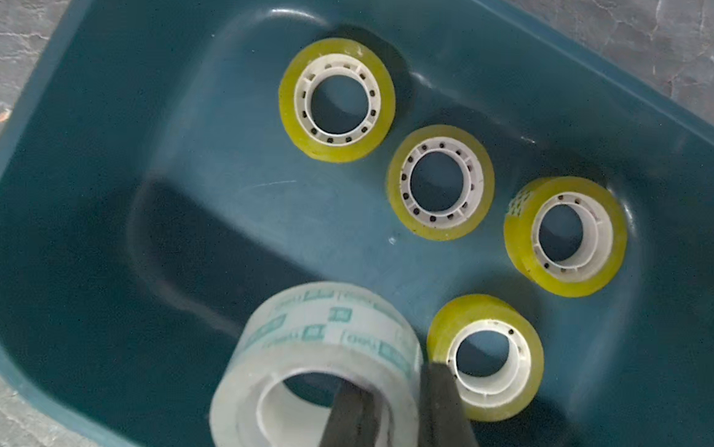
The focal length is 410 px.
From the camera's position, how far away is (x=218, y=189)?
188 mm

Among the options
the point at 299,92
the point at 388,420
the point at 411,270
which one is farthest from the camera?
the point at 411,270

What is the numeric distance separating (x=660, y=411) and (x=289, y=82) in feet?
0.619

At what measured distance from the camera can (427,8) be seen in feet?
0.483

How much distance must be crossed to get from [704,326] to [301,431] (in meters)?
0.153

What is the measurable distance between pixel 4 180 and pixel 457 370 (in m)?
0.178

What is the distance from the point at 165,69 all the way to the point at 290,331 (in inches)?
5.25

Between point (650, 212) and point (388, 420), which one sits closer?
point (388, 420)

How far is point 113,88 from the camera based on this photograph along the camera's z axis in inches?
6.13

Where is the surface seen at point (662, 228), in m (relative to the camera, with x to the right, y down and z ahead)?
(0.137, 0.002, 0.175)

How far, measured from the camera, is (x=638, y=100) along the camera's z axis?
133 mm

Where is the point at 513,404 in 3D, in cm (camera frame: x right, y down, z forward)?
(6.6, 6.9, 17.6)

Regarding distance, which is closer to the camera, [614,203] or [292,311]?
[292,311]

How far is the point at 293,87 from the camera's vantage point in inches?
6.52

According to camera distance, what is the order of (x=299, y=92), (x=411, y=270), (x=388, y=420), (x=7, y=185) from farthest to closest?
(x=411, y=270)
(x=299, y=92)
(x=7, y=185)
(x=388, y=420)

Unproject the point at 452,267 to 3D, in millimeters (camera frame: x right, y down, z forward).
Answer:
(44, 18, 188)

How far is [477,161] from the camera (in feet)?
0.553

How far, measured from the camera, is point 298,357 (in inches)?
3.37

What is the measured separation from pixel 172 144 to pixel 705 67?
250 mm

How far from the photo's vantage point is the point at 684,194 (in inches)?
6.28

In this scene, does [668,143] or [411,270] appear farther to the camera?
[411,270]

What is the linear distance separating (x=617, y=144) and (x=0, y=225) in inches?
8.72

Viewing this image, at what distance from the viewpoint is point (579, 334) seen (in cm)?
18.8
